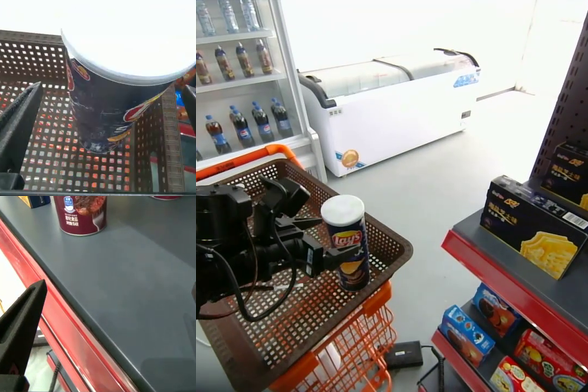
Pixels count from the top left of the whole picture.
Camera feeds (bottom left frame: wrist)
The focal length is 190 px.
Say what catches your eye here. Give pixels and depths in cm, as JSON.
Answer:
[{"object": "smooth grey shelf", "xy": [154, 275], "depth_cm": 20.9}]

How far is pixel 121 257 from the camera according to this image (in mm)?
230

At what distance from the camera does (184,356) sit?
14.9 centimetres

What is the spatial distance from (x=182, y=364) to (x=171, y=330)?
1.21 inches

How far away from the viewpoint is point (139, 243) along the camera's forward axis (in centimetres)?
24.8

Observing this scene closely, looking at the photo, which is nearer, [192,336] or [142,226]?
[192,336]

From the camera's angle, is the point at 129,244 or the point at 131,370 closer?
the point at 131,370

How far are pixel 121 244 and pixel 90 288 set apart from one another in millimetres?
84

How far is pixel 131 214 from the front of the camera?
0.984 feet

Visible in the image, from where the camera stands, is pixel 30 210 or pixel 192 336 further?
pixel 30 210

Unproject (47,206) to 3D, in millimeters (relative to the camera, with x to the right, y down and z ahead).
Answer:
(-84, -147, 320)

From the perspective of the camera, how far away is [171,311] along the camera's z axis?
0.582 ft

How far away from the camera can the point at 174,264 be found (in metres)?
0.220

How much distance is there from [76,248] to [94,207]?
0.056m

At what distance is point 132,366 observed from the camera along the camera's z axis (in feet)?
0.489

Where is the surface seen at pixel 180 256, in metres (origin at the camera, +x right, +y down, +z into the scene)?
(0.102, -0.047, 0.230)

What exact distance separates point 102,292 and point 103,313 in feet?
0.086

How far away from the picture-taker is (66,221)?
0.251 m
